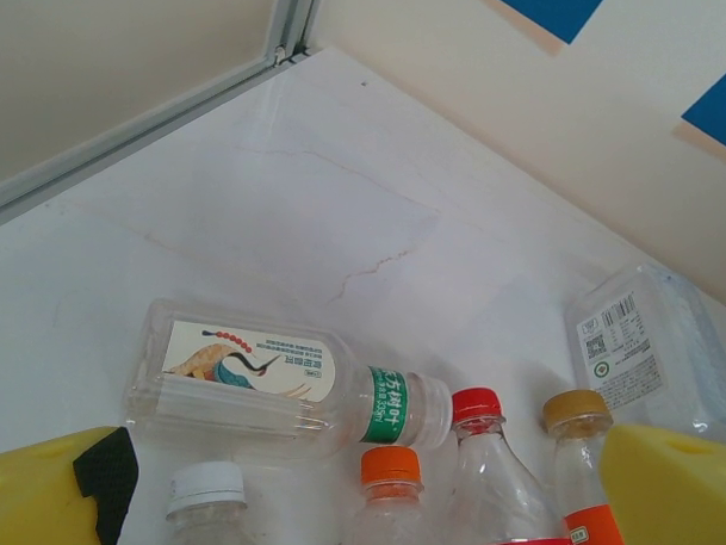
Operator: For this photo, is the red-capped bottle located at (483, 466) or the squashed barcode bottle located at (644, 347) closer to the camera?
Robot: the red-capped bottle
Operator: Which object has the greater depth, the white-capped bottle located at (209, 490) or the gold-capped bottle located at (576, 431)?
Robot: the gold-capped bottle
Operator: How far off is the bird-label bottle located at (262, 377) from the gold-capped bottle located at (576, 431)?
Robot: 0.209 meters
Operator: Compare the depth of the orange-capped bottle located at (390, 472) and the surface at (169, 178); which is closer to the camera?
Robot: the orange-capped bottle located at (390, 472)
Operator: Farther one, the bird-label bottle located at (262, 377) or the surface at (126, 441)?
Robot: the bird-label bottle located at (262, 377)
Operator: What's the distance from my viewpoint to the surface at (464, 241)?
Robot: 0.413 meters
